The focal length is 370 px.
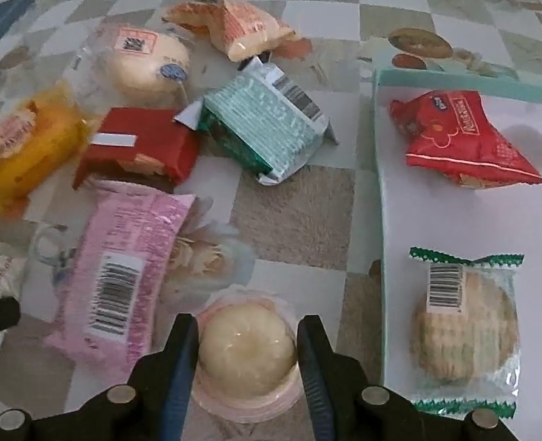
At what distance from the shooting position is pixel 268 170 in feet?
0.633

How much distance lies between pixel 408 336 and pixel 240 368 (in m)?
0.095

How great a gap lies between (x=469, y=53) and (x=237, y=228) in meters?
0.234

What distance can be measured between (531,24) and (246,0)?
0.290m

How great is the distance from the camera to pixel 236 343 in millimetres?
99

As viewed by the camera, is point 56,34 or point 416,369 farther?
point 56,34

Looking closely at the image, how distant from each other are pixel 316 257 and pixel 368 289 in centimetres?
3.2

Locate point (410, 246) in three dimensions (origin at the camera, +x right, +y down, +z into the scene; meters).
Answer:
(0.072, 0.013, 0.184)

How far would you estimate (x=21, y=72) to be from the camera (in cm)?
31.2

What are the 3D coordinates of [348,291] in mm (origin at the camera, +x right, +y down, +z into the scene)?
(39, 35, 180)

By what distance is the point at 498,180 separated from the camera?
15.5 centimetres

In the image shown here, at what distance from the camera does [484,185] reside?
0.186 metres

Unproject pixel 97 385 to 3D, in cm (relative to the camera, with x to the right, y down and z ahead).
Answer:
(-9.0, 8.7, 16.8)

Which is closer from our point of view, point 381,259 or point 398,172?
point 381,259

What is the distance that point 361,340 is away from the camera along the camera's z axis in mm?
169

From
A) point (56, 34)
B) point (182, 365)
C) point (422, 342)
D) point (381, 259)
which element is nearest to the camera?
point (182, 365)

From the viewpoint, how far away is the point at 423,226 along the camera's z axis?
0.188 metres

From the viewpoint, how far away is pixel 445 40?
260 mm

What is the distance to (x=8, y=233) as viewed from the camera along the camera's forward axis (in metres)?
0.218

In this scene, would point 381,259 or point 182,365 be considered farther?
point 381,259

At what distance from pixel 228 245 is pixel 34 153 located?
142 mm

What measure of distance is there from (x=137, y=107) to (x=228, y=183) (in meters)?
0.090

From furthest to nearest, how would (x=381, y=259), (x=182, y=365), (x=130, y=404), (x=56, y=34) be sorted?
(x=56, y=34) → (x=381, y=259) → (x=182, y=365) → (x=130, y=404)
